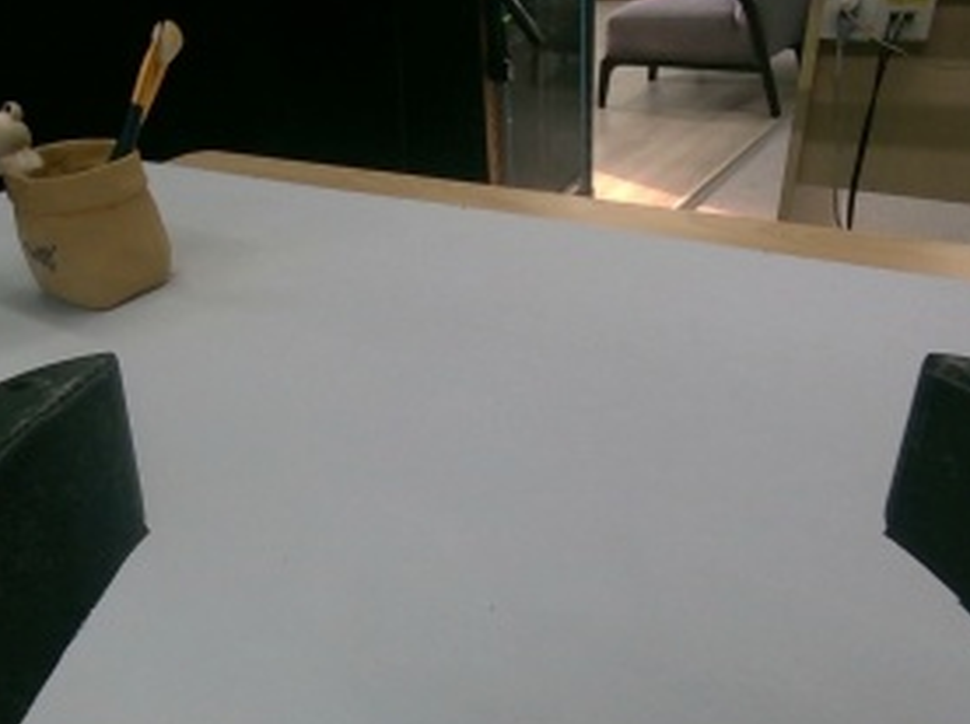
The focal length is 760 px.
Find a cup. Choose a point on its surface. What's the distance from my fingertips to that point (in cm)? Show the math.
Where the fingertips would meet: at (530, 449), depth ~ 11.2 cm
Cup: at (92, 239), depth ~ 40.6 cm
Ahead = object depth - fingertip depth = 40.6 - 11.2 = 29.4 cm
Right of the fingertips ~ -21.1 cm
Down from the fingertips ~ -9.5 cm
Total distance = sqrt(ahead**2 + right**2 + down**2) = sqrt(29.4**2 + (-21.1)**2 + (-9.5)**2) = 37.4 cm
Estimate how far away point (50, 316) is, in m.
0.427
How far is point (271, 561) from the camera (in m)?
0.253
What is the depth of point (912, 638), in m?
0.206
